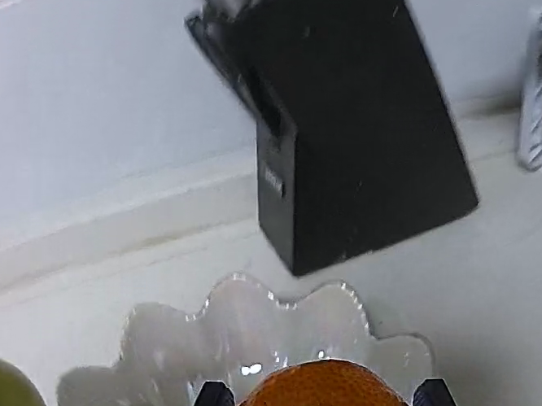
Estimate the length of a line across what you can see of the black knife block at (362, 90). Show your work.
Actual size ≈ 12.4 cm
Opposite edges: (257, 129), (430, 66)
Size in pixels = √((430 − 257)² + (129 − 66)²) = 184 px
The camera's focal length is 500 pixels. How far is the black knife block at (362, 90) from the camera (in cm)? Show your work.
Depth = focal length × actual size ÷ size in pixels = 500 × 12.4 ÷ 184 = 33.7 cm
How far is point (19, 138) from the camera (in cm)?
35.5
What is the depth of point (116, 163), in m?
0.40
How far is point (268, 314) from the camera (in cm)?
28.3
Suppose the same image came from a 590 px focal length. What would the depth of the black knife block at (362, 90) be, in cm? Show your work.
Depth = focal length × actual size ÷ size in pixels = 590 × 12.4 ÷ 184 = 39.8 cm
